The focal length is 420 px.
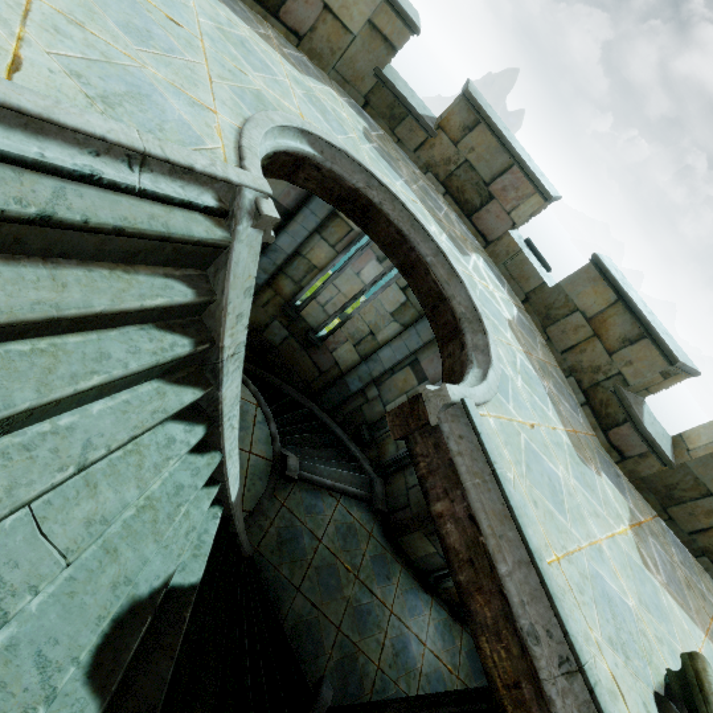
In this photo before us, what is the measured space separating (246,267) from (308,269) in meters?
6.75

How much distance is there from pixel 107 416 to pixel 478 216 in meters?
7.34

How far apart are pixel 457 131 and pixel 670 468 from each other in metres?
6.31

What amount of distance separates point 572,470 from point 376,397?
543 cm

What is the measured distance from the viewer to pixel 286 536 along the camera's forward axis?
23.0 ft

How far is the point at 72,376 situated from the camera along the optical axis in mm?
2210

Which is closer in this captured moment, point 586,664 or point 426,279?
point 586,664

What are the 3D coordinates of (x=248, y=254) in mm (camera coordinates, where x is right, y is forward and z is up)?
(-774, 2987, 730)

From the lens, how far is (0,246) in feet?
6.50

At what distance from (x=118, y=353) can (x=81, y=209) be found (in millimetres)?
807

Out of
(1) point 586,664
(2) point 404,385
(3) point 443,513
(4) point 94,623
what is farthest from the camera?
(2) point 404,385

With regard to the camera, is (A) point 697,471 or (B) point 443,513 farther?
(A) point 697,471

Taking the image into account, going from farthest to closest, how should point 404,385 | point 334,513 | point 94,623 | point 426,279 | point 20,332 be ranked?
point 404,385
point 334,513
point 426,279
point 94,623
point 20,332

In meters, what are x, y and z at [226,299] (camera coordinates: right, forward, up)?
(-0.90, 2.92, 0.40)

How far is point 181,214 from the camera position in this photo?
2.62m

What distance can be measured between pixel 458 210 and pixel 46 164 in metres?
7.28

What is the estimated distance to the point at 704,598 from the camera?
5.73 meters

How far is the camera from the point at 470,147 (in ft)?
24.9

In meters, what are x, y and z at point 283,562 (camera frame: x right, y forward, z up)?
(-1.16, 6.73, -3.25)

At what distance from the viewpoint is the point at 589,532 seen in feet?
13.6

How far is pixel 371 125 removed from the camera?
7132 mm

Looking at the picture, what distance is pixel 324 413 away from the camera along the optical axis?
10648 millimetres
